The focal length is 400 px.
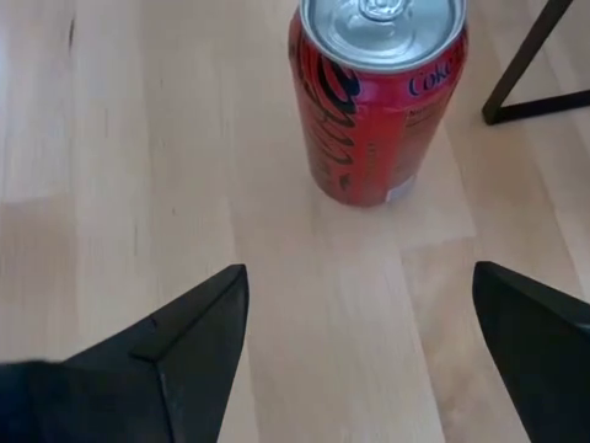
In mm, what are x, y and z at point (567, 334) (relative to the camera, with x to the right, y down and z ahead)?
(50, 21, 69)

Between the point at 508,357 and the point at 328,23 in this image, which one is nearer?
the point at 508,357

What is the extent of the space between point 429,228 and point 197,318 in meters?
0.182

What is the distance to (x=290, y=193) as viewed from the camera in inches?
9.55

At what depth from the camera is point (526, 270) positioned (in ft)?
0.709

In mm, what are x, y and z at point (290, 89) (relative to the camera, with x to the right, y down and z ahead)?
(-2, -87, 264)

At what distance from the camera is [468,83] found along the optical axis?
25.4 cm

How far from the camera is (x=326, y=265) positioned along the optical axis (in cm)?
22.8

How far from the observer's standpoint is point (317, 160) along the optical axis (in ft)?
0.657

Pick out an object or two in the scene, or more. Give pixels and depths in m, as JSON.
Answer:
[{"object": "upright red cola can", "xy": [379, 91], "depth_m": 0.129}]

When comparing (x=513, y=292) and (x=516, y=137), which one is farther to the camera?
(x=516, y=137)

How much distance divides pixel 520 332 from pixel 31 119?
0.309 metres

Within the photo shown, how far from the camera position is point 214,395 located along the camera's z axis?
0.082 metres

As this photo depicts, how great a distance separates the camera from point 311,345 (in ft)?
0.709

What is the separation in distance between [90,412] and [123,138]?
24.8 centimetres

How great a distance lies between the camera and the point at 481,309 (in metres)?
0.099

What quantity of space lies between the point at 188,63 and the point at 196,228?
11.9cm

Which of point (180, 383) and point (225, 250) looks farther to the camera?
point (225, 250)
